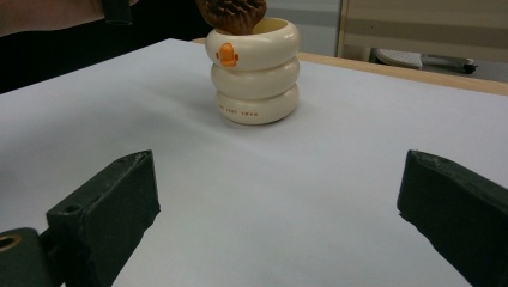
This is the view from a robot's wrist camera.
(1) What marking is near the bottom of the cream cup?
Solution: There is a line of small brown lettering near its base.
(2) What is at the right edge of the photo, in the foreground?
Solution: A dark gripper finger
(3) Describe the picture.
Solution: Between two dark gripper fingers, a cream ringed cup with an orange beak stands on a white table, with a brown textured object at its top.
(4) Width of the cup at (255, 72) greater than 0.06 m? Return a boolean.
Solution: true
